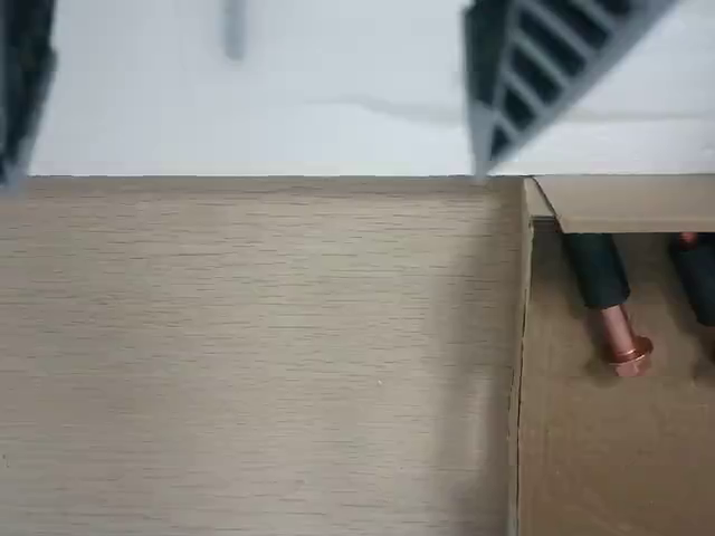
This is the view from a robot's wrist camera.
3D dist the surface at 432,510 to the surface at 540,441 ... 0.074 m.
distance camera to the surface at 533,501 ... 0.279 m.
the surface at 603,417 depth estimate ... 0.274 m.
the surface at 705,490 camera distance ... 0.269 m.
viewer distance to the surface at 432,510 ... 0.293 m.
